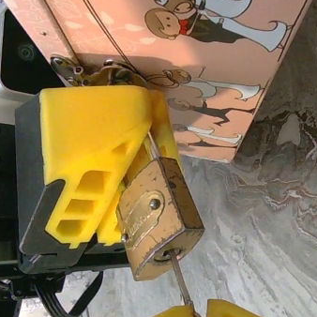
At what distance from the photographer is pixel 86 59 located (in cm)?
12.7

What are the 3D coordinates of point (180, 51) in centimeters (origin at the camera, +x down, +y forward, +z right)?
(-3.3, 11.6, 0.7)

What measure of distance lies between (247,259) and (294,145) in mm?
68

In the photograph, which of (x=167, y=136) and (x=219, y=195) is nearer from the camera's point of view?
(x=167, y=136)

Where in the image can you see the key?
[181, 285]

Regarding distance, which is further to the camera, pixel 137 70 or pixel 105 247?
pixel 105 247

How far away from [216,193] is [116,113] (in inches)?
6.33

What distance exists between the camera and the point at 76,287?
72.4cm

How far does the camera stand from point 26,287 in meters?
0.21

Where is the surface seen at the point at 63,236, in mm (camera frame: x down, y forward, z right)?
(29, 137, -35)

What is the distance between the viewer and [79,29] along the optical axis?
0.11 metres

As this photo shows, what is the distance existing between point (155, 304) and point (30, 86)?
0.23 meters

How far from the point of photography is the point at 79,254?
5.92 inches

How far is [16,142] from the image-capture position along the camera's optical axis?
148mm

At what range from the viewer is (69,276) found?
72.1 centimetres

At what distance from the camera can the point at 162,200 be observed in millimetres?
109

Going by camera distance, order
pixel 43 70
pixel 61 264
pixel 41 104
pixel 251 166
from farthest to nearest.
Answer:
pixel 251 166, pixel 43 70, pixel 61 264, pixel 41 104

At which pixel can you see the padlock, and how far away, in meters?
[159, 221], 0.108 meters

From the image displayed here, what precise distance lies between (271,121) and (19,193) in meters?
0.14
